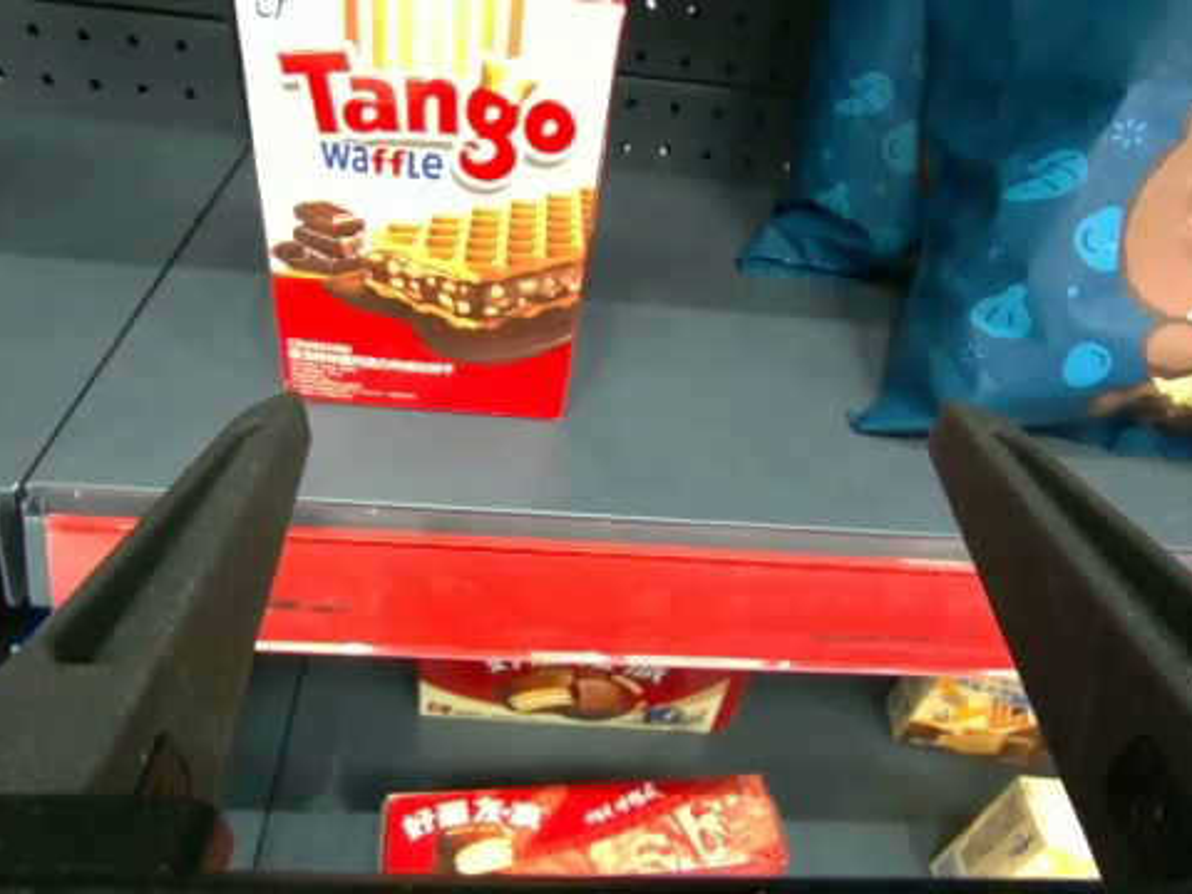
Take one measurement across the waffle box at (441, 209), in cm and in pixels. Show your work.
Physical size ≈ 10.9 cm
Opposite edges: (261, 209), (594, 209)
Apparent size = 594 - 261 = 333 px
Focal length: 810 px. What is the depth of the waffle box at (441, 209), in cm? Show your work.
Depth = focal length · physical size / apparent size = 810 · 10.9 / 333 = 26.5 cm
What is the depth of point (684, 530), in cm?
27.8
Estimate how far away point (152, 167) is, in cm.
44.2
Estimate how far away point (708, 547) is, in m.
0.281
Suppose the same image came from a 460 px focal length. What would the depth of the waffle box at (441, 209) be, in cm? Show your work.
Depth = focal length · physical size / apparent size = 460 · 10.9 / 333 = 15.1 cm
